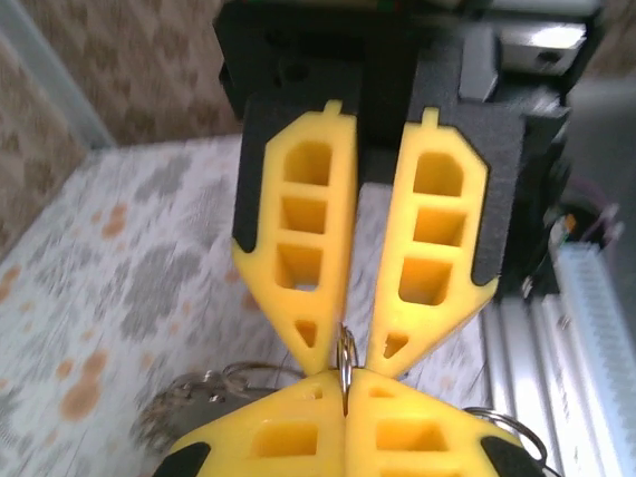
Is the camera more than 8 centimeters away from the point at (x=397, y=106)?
yep

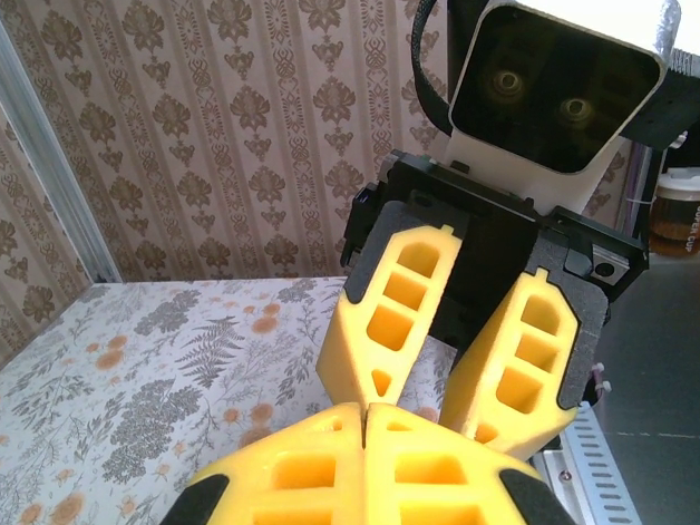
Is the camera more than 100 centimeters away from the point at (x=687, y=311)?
nope

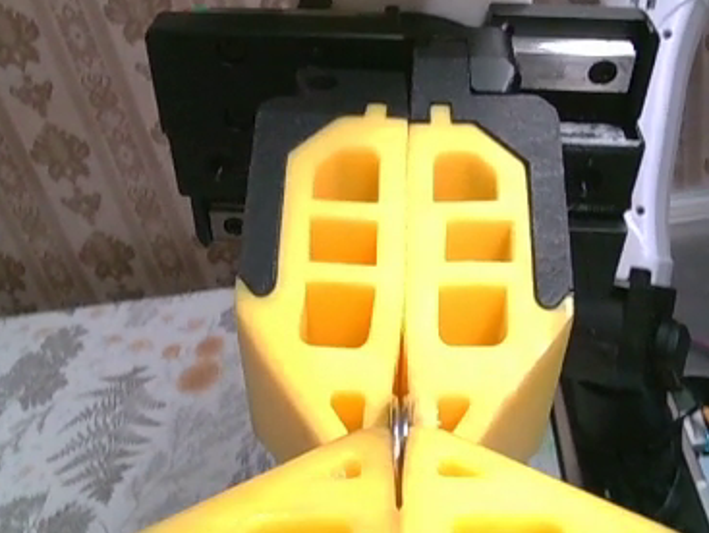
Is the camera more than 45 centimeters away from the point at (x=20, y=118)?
yep

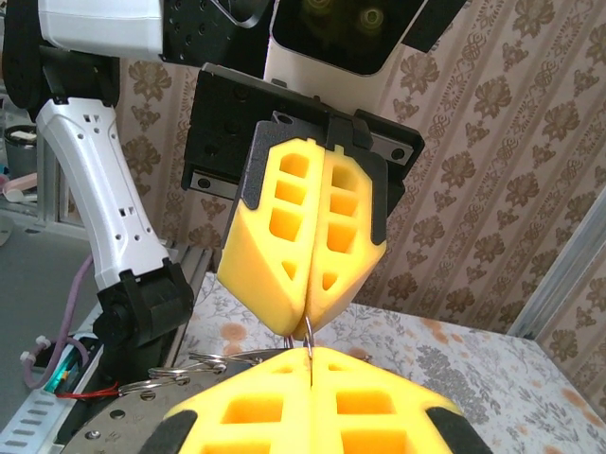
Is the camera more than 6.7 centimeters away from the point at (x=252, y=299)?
yep

